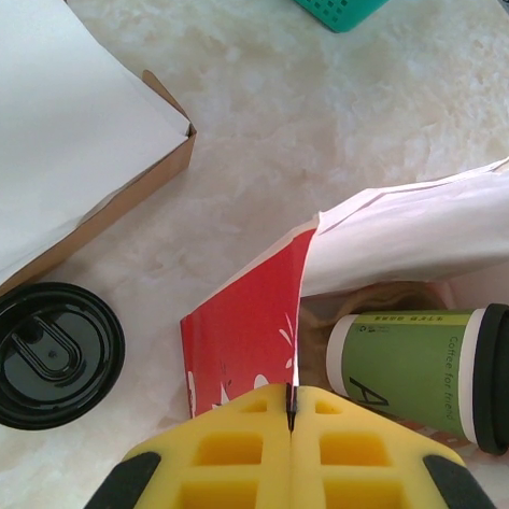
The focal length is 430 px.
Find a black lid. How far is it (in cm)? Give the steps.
Position in the image: (43, 350)
Endpoints: (0, 299), (84, 412)
Size in the image = √((84 − 0)² + (412 − 299)²) = 141 px
Physical size ≈ 8.7 cm
Distance = focal length × physical size / size in the image = 430 × 8.7 / 141 = 26.5 cm
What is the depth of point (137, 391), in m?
0.306
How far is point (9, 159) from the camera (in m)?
0.270
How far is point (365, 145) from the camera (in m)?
0.417
